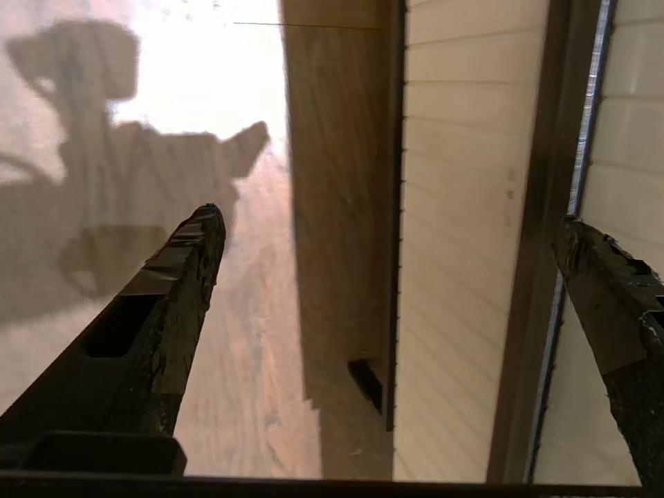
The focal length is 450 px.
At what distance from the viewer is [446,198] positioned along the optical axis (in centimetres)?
24.2

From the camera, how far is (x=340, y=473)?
0.537m

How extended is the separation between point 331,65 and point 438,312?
0.743 ft

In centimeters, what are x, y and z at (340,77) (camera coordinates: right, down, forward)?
(0.8, -14.4, 37.6)

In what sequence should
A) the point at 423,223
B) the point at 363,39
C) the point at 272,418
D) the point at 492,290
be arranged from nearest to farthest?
the point at 492,290
the point at 423,223
the point at 363,39
the point at 272,418

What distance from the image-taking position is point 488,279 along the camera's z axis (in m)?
0.209

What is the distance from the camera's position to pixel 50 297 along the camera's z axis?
14.47 inches

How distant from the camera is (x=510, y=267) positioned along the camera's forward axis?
0.191 meters

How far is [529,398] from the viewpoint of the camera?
7.18 inches

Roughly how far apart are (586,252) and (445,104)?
0.141m

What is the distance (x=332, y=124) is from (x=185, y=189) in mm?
136

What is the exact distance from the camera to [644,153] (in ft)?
0.427

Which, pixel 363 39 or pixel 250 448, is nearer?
pixel 363 39

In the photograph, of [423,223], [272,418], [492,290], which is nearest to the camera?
[492,290]

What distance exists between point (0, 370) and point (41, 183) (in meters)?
0.163

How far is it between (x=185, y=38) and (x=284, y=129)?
0.325 ft

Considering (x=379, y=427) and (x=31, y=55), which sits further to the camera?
(x=379, y=427)

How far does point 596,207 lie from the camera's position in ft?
0.489

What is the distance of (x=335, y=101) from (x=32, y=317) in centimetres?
30.6

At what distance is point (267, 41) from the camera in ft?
1.150

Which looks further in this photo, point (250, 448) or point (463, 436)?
point (250, 448)

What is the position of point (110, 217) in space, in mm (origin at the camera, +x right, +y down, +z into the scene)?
(-176, -25, 361)

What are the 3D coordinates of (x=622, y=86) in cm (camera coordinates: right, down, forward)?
(9.1, -5.1, 13.4)
